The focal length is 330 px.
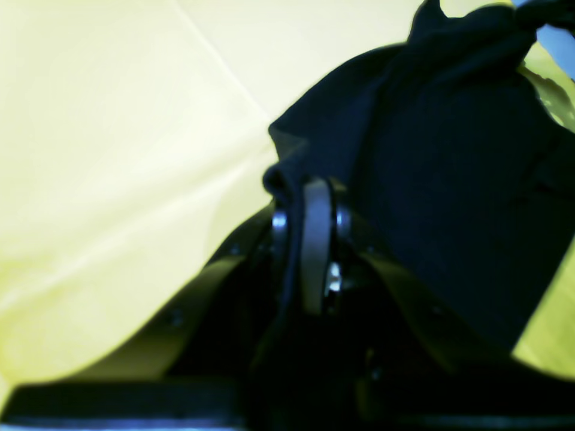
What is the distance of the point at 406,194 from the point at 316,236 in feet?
0.716

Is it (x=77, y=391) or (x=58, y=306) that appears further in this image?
(x=58, y=306)

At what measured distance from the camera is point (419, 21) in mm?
394

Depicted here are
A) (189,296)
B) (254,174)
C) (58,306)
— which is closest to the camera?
(189,296)

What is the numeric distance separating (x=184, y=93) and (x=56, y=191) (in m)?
0.114

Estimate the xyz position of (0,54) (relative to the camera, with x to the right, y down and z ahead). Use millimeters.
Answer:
(-193, -109, 227)

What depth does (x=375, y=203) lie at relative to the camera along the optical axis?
0.274m

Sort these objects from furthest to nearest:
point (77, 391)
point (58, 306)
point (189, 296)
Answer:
point (58, 306) → point (189, 296) → point (77, 391)

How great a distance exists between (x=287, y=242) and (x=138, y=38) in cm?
25.3

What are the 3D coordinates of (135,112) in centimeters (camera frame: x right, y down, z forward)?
(-10.9, -7.4, 24.0)

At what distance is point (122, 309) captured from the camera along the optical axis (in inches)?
7.53

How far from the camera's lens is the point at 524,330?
28.2 centimetres

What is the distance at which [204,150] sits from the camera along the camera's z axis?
0.246 m

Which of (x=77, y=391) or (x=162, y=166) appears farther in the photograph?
(x=162, y=166)

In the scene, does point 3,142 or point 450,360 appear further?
point 3,142

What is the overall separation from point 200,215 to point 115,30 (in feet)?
0.549

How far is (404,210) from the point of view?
282 millimetres

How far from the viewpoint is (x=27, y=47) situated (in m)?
0.234

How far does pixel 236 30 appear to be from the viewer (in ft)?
0.985

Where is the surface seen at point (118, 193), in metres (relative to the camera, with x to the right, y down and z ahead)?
(-0.108, -0.014, 0.215)

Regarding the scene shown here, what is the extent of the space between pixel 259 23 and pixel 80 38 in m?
0.151

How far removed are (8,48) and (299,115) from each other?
0.207m

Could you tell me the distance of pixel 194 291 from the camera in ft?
0.242
